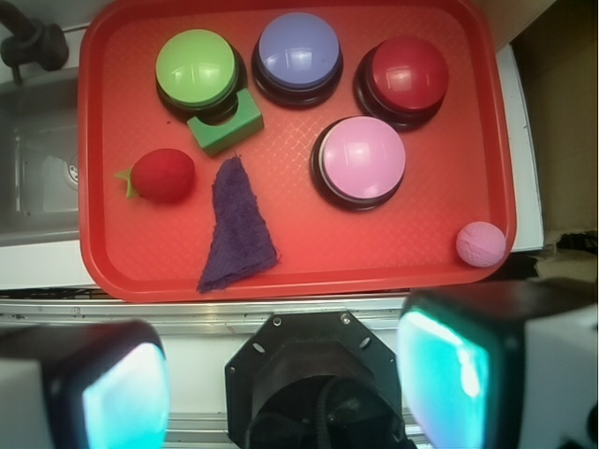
**Question:** What's the z-distance of the spot at pixel x=95, y=221 from the camera? Round it.
**Answer:** around 28 centimetres

**Question:** Can you measure the spot at pixel x=274, y=325 to the spot at pixel x=188, y=70? Round it.
**Answer:** around 24 centimetres

**Question:** Can you estimate how far the spot at pixel x=95, y=221 is from the spot at pixel x=382, y=172? Round it.
**Answer:** around 27 centimetres

**Question:** Where along the depth axis is the spot at pixel x=274, y=325, counting from the camera? Round it.
**Answer:** around 28 centimetres

